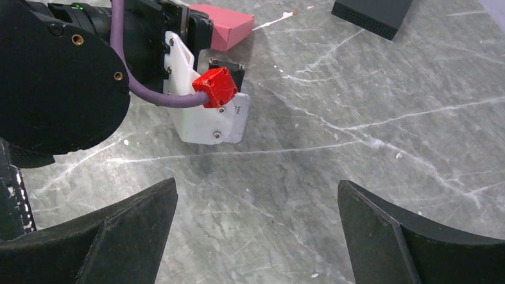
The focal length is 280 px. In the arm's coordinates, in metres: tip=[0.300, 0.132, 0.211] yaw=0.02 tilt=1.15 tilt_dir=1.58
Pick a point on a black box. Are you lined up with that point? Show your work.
Black box: pixel (377, 15)
Spot straight below the gripper: (260, 213)
Offset right in the picture ≈ 0.166 m
Offset up in the picture ≈ 0.274 m
Picture right, in the arm's axes = (cos(yaw), sin(yaw)) = (cos(0.02), sin(0.02)) = (1.000, 0.020)
Picture up, in the arm's axes = (-sin(yaw), cos(yaw)) = (-0.020, 1.000)
Move = offset right * picture right + offset up * picture up = 0.166 * (1.000, 0.020) + 0.274 * (-0.020, 1.000) = (0.161, 0.277) m
New position = tip + move = (0.300, 0.132) + (0.161, 0.277) = (0.461, 0.409) m
Length of the move = sqrt(0.161^2 + 0.277^2) = 0.320 m
Lined up (within 0.02 m)? 0.320 >= 0.02, so no
